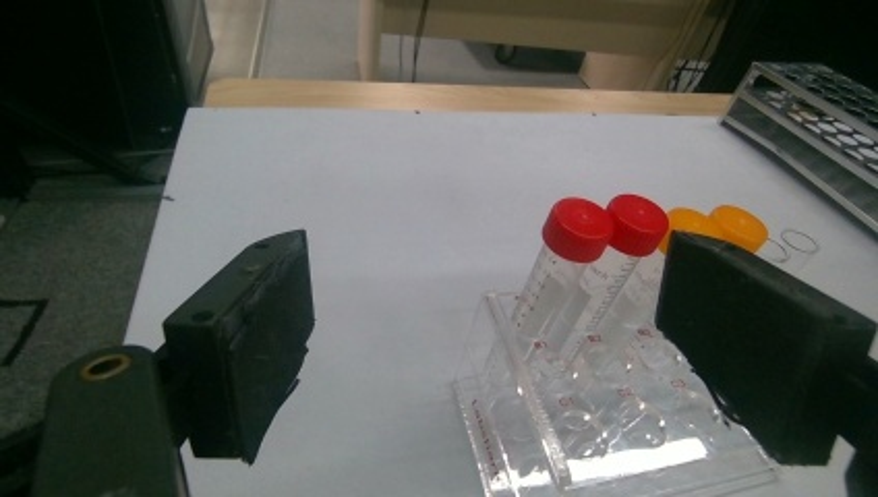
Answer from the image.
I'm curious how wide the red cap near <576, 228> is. About 20 mm.
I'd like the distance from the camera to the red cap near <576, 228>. About 142 mm.
